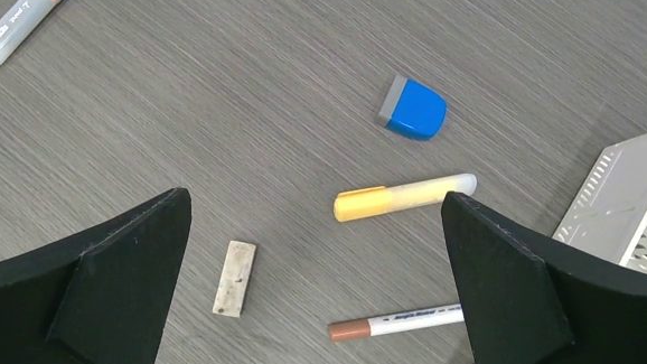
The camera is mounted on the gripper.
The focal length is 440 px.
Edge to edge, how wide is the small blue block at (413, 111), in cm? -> 5
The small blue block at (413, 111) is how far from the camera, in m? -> 0.36
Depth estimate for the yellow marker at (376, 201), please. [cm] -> 34
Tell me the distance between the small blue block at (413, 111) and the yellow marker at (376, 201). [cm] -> 8
